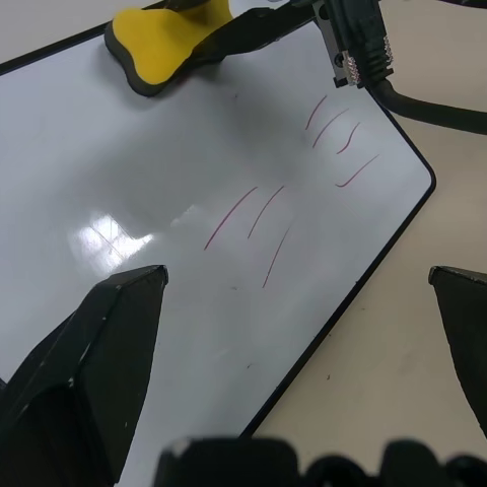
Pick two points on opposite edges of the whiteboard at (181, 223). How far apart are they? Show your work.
Actual size ≈ 21.0 cm
Edges: (12, 72), (316, 344)
Apparent size = √((316 - 12)² + (344 - 72)²) = 408 px
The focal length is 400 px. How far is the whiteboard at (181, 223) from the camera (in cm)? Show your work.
Depth = focal length · actual size / apparent size = 400 · 21.0 / 408 = 20.6 cm
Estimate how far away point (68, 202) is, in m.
0.184
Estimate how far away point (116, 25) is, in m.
0.194
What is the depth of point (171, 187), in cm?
21.4
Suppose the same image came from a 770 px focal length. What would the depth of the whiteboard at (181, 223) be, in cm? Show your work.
Depth = focal length · actual size / apparent size = 770 · 21.0 / 408 = 39.6 cm
